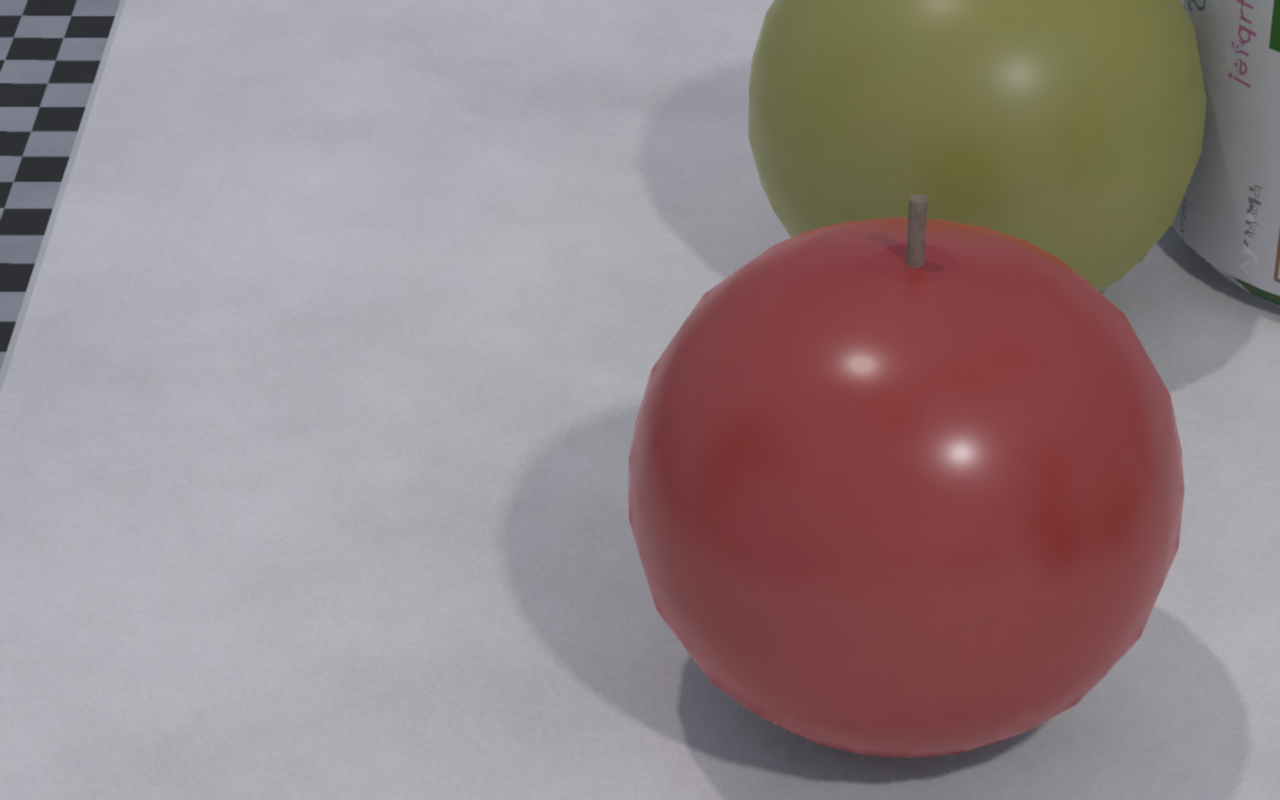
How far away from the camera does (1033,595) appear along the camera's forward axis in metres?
0.451

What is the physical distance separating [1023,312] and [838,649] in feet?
0.171

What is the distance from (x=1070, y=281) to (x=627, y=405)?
118 millimetres

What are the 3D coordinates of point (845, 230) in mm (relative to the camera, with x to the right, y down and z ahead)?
(29, -24, 478)

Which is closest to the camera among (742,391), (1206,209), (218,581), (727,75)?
(742,391)

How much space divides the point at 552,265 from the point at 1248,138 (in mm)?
126

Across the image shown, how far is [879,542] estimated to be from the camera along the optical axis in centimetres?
44.7

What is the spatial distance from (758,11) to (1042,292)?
24.7cm

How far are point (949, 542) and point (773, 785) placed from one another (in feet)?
0.189

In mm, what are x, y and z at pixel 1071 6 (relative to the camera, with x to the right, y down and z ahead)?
(70, -64, 552)

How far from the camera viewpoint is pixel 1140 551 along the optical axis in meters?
0.461

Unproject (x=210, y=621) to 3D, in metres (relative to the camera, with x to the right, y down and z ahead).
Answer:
(-0.066, 0.034, 0.519)

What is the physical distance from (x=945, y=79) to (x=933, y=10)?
12 mm

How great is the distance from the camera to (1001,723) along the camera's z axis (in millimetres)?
467

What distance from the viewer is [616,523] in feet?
1.777

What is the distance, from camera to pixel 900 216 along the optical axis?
21.91 inches

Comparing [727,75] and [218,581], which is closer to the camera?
[218,581]

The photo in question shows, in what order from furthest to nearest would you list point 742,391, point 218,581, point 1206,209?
point 1206,209 → point 218,581 → point 742,391

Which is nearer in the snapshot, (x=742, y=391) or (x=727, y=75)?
(x=742, y=391)

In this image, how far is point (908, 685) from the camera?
456mm

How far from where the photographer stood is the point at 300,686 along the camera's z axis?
505 millimetres

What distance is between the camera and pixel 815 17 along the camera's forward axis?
1.846ft
